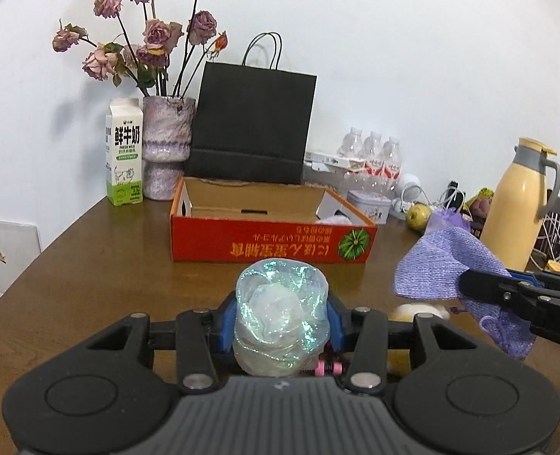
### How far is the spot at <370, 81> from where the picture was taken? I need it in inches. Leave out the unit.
28

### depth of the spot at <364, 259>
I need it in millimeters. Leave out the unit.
489

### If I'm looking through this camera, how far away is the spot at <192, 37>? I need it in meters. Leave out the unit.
0.45

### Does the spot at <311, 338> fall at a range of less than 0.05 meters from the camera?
no

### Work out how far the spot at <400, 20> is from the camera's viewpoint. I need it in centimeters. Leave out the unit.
63

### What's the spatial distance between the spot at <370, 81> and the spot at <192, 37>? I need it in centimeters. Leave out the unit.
49

